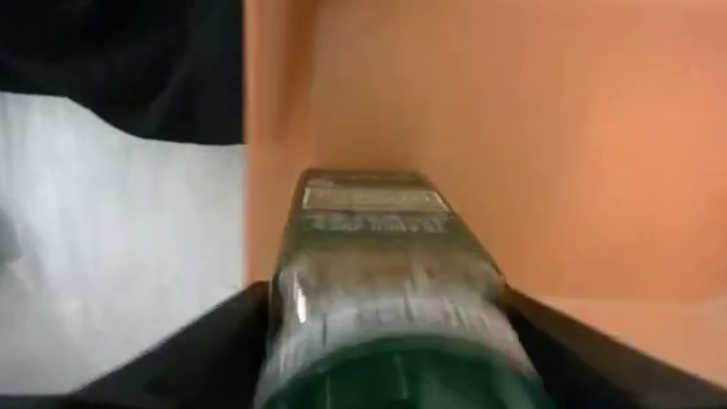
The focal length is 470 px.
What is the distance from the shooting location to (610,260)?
0.18 m

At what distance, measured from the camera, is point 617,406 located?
0.06 meters

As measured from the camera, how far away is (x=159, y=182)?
6.38 inches

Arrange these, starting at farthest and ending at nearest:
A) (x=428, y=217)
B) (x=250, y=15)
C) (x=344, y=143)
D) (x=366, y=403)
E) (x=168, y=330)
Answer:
(x=168, y=330) → (x=344, y=143) → (x=250, y=15) → (x=428, y=217) → (x=366, y=403)

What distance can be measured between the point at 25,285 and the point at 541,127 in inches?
7.82

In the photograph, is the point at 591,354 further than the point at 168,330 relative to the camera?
No

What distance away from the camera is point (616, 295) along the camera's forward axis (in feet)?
0.60

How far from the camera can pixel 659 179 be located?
0.17 meters

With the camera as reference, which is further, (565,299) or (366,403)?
(565,299)

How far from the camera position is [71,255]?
0.554ft

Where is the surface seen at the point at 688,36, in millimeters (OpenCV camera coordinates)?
(102, -53, 155)

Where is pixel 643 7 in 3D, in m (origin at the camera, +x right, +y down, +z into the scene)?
(0.087, -0.061, 0.152)

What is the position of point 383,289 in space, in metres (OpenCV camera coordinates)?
(0.003, 0.014, 0.074)

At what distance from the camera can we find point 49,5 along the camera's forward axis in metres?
0.12

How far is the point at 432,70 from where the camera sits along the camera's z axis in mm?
152

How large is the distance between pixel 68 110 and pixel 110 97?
35 millimetres

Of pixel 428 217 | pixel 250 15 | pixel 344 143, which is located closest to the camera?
pixel 428 217

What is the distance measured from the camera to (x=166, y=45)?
125mm

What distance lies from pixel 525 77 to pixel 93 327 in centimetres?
18.5

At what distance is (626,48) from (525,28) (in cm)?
3.4

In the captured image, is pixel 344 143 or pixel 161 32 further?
pixel 344 143

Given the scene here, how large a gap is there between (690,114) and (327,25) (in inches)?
4.85

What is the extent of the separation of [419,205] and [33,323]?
16.5cm
